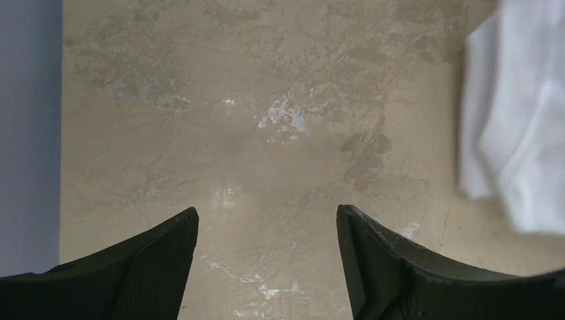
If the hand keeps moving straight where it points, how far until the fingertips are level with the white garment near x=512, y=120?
11.7cm
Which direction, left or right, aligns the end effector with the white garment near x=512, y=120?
Right
